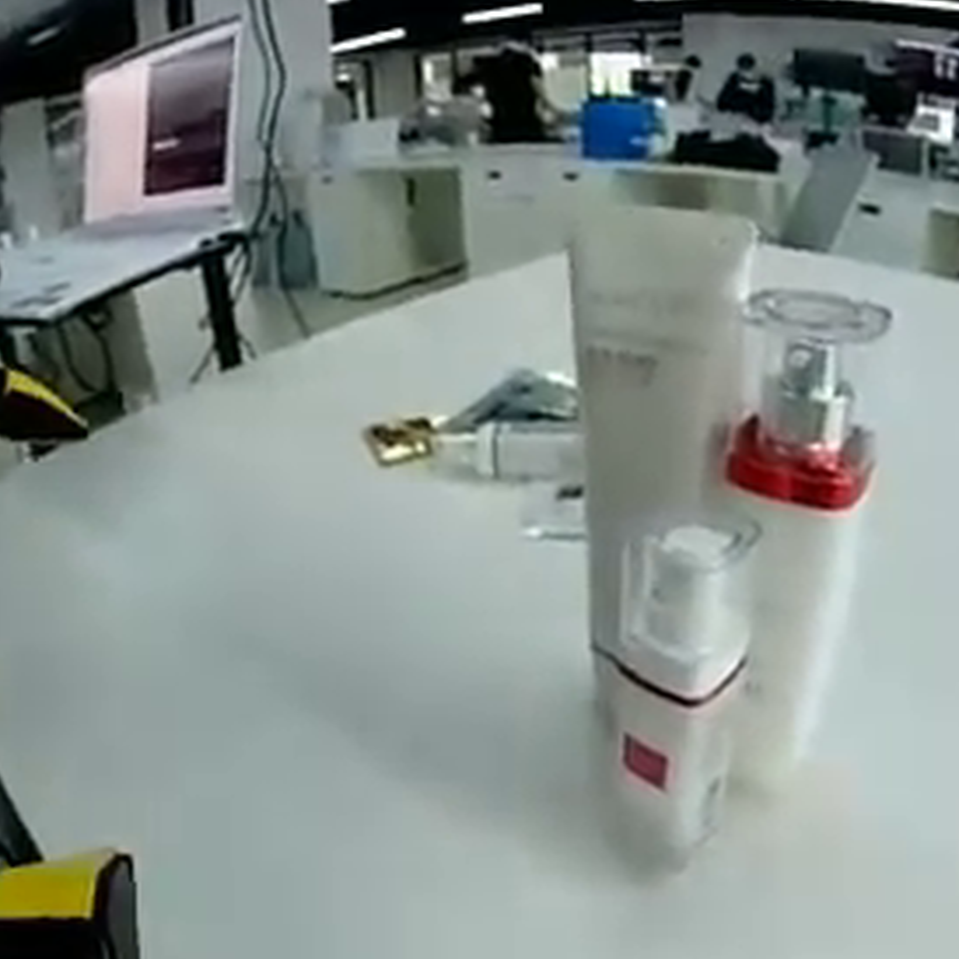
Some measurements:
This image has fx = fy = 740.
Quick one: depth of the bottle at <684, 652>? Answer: 177 mm
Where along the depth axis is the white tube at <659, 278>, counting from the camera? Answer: 193 mm
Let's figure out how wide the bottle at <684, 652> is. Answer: 32 mm
